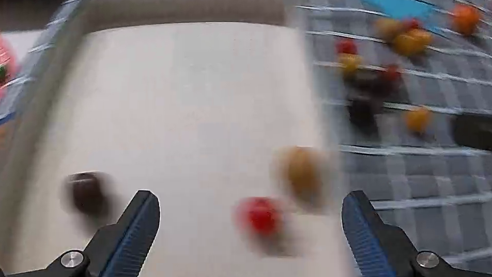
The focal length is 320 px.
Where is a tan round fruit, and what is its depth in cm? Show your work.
Position in the image: (302, 172)
Opposite edges: (283, 173), (320, 173)
Apparent span = 320 - 283 = 37 px
Physical span ≈ 2.2 cm
Depth = focal length · physical span / apparent span = 320 · 2.2 / 37 = 19.0 cm
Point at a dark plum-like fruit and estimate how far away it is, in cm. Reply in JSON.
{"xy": [87, 191], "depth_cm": 15.8}
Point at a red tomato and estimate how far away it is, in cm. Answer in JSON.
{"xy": [260, 216], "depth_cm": 16.0}
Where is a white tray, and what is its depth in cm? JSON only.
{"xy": [185, 95], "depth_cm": 23.3}
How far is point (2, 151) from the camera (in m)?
0.162
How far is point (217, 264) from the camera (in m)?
0.160
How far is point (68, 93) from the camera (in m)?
0.228
